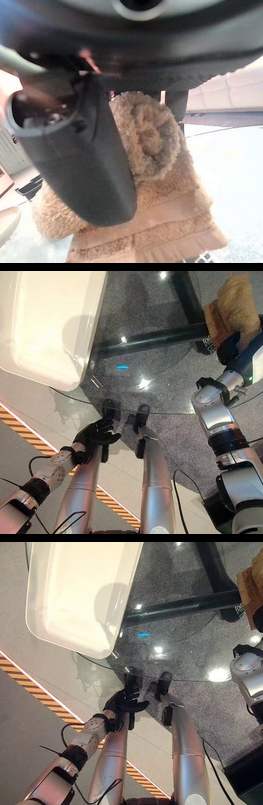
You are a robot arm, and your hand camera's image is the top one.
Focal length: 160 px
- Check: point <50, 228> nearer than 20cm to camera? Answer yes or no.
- yes
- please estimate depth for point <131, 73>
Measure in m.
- 0.063m
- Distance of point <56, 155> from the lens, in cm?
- 5.6cm
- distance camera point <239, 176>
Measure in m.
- 0.260m
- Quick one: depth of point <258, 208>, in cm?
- 19.2cm
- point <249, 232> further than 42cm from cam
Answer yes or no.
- no
